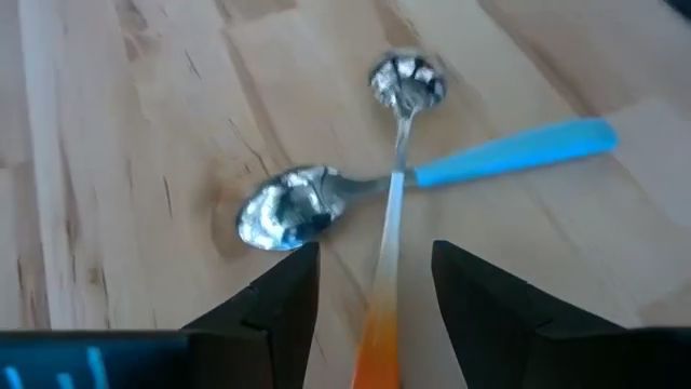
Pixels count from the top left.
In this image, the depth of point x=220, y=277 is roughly 117 mm.
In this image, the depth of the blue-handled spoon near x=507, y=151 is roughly 130 mm.
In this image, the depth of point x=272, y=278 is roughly 77 mm.
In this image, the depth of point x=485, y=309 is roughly 75 mm.
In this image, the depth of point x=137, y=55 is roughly 155 mm.
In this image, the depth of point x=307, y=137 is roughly 140 mm.
